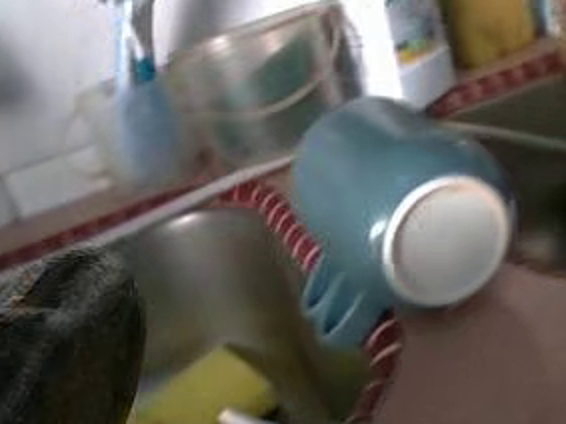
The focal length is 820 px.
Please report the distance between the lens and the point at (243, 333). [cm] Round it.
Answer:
59cm
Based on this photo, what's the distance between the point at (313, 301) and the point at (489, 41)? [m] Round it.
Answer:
0.36m
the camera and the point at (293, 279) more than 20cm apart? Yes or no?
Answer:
yes
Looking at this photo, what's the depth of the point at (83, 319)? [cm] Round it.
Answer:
8cm
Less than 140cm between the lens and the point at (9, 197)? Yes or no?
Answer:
yes
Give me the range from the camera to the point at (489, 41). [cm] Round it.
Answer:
65cm
